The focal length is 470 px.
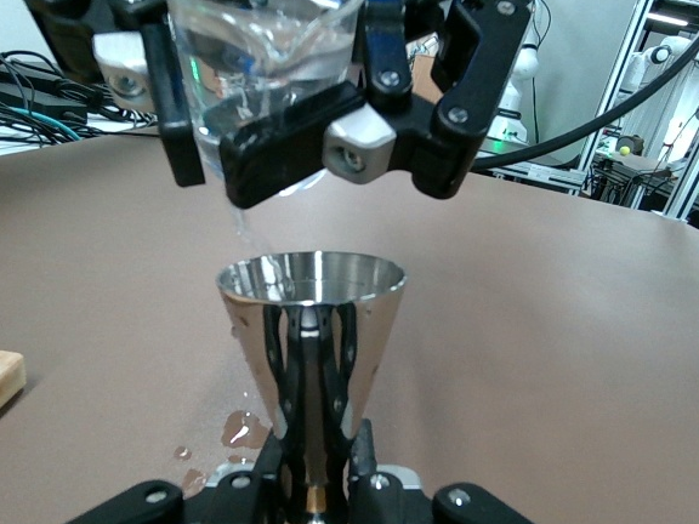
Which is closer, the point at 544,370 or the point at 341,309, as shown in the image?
the point at 341,309

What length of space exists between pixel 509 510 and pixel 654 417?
27.8 centimetres

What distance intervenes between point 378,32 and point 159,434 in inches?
7.77

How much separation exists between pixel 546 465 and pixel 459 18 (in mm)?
227

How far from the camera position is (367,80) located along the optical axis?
142 millimetres

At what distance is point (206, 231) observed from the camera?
47.3 cm

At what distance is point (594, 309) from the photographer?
483 mm

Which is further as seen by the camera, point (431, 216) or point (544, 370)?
point (431, 216)

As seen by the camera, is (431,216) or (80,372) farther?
(431,216)

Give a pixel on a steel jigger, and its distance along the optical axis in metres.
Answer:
[310,336], 0.100 metres

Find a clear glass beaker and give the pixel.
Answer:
(261, 57)

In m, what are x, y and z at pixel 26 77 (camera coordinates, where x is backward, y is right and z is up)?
(-0.856, -0.590, 0.337)

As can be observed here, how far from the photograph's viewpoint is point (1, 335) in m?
0.264

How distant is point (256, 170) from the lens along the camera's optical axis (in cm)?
13.9

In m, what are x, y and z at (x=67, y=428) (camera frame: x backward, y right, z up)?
(-0.214, -0.130, -0.077)

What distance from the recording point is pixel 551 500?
23.1 cm

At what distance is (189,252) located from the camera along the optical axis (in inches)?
16.45

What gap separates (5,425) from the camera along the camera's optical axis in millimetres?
208

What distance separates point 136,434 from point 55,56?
16.2cm
